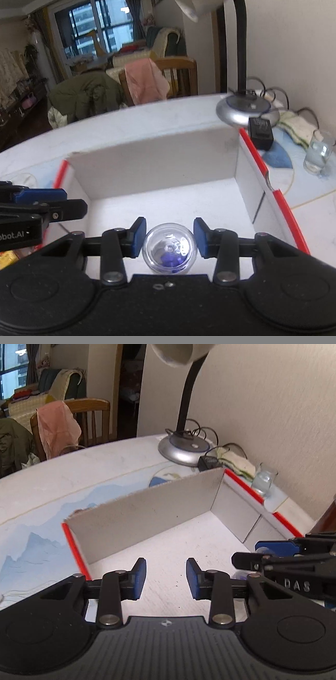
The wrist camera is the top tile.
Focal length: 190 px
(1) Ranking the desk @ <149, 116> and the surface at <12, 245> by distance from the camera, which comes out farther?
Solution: the desk @ <149, 116>
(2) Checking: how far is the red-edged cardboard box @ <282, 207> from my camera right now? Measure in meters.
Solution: approximately 0.168 m
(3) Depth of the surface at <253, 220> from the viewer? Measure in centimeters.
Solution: approximately 25.6 cm
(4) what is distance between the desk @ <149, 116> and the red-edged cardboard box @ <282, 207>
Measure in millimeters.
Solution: approximately 451 mm
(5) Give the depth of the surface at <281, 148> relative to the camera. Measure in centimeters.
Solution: approximately 37.2 cm
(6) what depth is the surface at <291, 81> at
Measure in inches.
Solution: approximately 19.8 in
